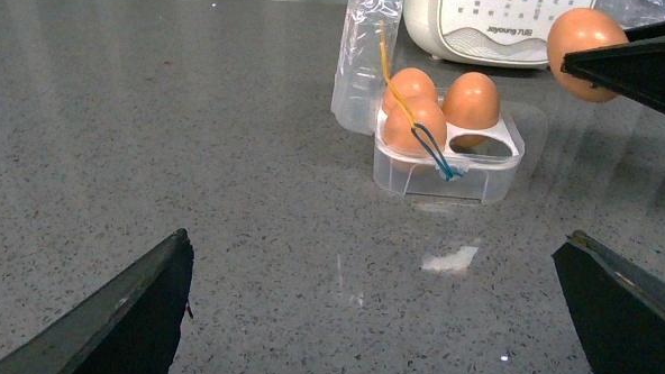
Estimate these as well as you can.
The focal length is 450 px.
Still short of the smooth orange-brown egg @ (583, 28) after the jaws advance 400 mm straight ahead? no
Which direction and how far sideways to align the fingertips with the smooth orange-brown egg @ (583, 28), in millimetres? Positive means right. +129
